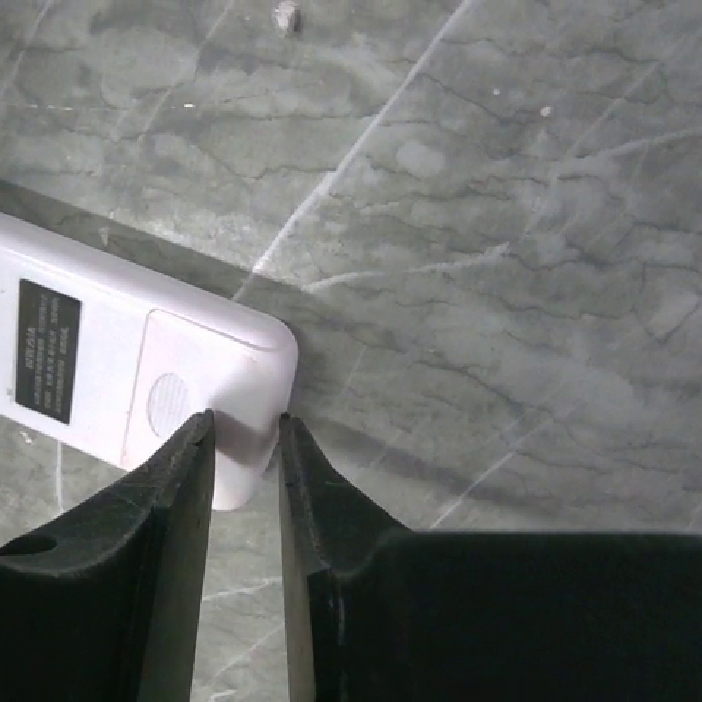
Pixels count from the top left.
<question>does the white remote control at pixel x=54, y=332 fall within 8.9 cm of gripper tips
Reply YES or NO.</question>
<answer>YES.</answer>
